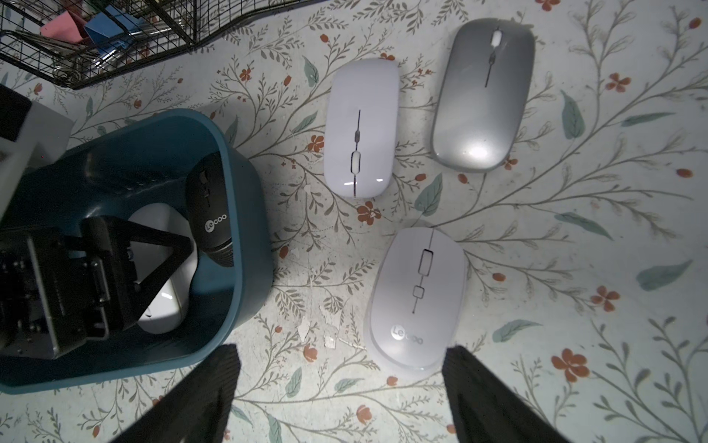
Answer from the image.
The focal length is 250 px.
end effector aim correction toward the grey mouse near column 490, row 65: Right by 10 cm, then up by 10 cm
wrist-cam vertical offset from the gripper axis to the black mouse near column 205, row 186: Up by 2 cm
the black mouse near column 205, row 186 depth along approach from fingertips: 13 cm
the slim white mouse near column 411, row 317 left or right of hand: Right
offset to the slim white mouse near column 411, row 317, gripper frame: Right by 4 cm, then down by 4 cm, then forward by 5 cm
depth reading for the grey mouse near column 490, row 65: 17 cm
